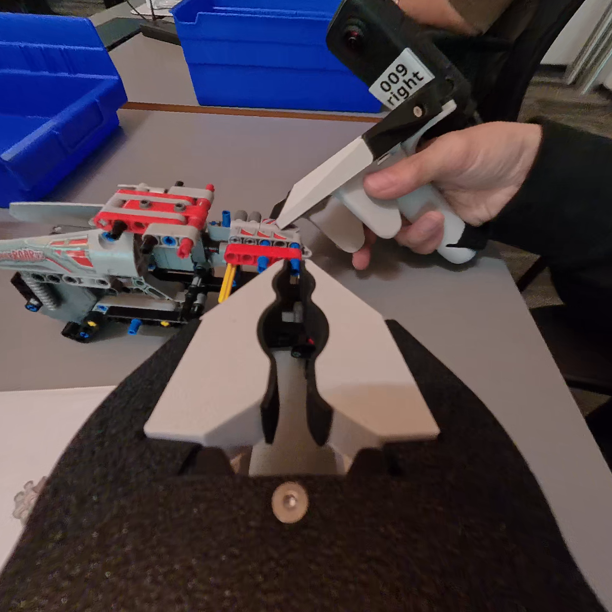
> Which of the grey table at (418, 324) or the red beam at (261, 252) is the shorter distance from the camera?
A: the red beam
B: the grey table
A: the red beam
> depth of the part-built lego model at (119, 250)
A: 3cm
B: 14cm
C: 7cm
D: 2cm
B: 14cm
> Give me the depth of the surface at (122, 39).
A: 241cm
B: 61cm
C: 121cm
B: 61cm
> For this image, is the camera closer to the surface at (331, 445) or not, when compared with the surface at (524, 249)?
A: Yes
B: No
A: Yes
